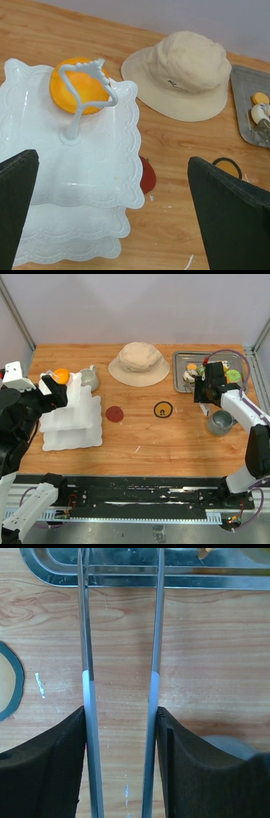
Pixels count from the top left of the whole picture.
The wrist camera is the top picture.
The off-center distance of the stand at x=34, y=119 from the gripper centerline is 79 mm left.
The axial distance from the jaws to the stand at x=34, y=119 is 89 mm.
